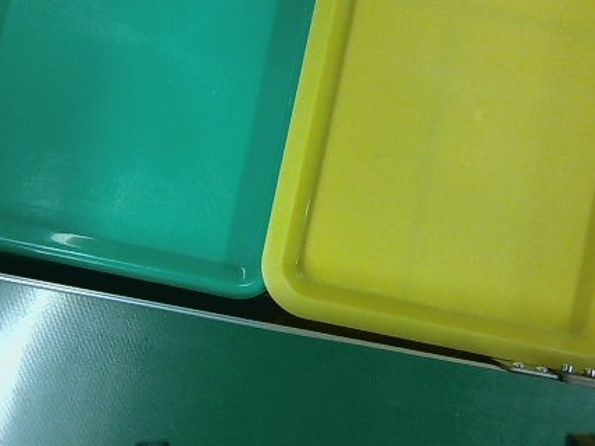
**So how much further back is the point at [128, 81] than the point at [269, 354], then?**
~7.2 centimetres.

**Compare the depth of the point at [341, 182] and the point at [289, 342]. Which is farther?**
The point at [341, 182].

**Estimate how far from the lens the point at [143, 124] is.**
~46.5 centimetres.

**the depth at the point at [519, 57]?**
~46.5 centimetres.

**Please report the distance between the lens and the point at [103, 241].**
~46.0 centimetres.

